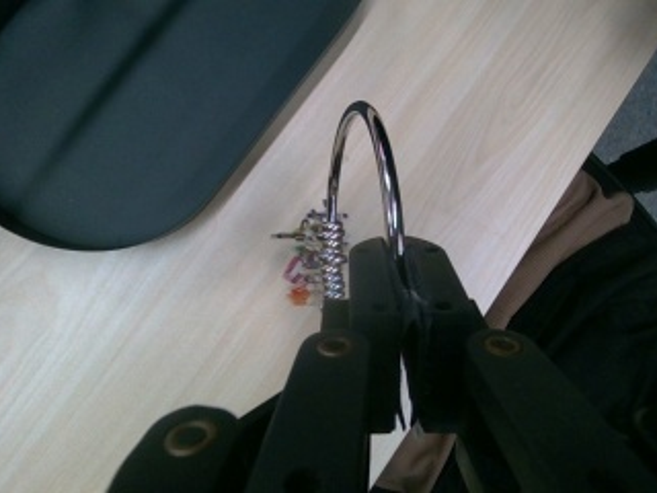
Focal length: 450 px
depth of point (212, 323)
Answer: I'd say 0.286 metres.
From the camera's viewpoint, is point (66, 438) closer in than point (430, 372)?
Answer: No
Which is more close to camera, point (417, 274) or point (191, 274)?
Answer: Point (417, 274) is nearer.
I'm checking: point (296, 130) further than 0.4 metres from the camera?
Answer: No
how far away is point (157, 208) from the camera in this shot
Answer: Somewhere near 0.278 metres.
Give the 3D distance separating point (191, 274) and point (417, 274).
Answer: roughly 0.216 metres
